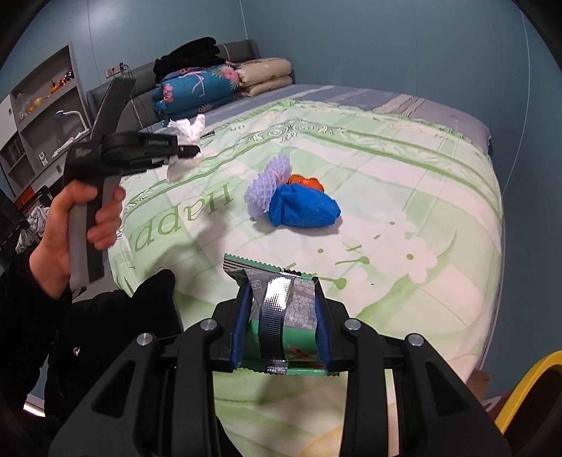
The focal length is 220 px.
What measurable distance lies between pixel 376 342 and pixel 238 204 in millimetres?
340

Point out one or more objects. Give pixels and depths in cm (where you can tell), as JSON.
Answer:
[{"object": "blue plastic bag", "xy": [304, 211], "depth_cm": 27.9}, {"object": "lilac foam net", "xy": [269, 184]}]

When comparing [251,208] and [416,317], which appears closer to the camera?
[416,317]

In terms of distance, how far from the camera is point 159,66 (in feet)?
3.522

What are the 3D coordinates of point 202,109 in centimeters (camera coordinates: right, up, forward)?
(-57.4, 88.2, 134.6)

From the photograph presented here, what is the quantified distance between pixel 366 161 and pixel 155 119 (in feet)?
6.033

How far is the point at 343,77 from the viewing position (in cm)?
145.2

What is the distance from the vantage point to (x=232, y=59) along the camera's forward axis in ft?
5.646

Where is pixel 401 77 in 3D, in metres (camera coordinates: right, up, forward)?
(0.888, 1.110, 1.108)

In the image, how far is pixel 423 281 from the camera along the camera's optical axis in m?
0.198

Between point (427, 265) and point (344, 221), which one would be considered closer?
point (427, 265)

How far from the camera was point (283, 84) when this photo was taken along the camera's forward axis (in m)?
1.703

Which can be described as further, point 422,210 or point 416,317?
point 422,210

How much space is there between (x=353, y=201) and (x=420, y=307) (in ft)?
0.666

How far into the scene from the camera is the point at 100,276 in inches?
6.12

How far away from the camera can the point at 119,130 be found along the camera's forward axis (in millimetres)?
1300

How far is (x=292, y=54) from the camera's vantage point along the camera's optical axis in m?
1.603

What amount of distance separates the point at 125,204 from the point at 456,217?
0.736m
